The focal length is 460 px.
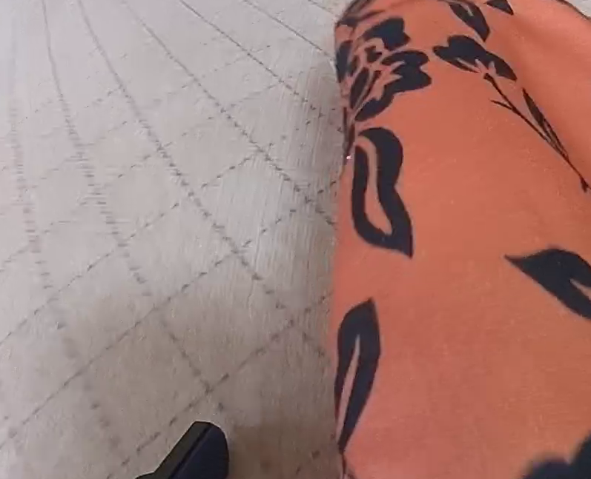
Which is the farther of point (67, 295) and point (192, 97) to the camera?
point (192, 97)

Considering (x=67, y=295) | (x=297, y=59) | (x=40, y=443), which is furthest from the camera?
(x=297, y=59)

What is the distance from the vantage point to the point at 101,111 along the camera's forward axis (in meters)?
0.24

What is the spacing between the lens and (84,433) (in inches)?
5.16

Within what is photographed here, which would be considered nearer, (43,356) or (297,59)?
(43,356)

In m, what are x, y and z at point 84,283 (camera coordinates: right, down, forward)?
(-0.087, 0.015, 0.170)

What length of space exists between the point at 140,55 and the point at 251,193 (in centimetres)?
16.1

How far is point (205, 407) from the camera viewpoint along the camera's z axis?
0.13 m

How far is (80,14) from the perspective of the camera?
0.34 meters

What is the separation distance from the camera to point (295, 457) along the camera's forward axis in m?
0.12

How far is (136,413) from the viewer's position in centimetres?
13.4

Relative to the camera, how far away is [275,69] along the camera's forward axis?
0.807 ft

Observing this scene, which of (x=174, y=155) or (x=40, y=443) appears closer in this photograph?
(x=40, y=443)

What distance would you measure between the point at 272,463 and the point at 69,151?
0.633ft

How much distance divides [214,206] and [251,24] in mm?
162

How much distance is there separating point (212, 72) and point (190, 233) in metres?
0.12

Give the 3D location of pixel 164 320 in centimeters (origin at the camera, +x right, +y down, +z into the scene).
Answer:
(-4.7, 2.7, 15.6)

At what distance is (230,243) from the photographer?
0.574 ft

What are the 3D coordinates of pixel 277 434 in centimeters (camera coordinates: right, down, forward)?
(-0.7, 5.8, 12.8)

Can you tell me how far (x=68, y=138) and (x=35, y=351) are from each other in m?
0.13

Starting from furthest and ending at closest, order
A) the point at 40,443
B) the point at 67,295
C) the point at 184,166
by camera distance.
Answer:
the point at 184,166, the point at 67,295, the point at 40,443

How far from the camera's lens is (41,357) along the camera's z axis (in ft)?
0.49

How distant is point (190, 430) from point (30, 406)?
0.251 ft
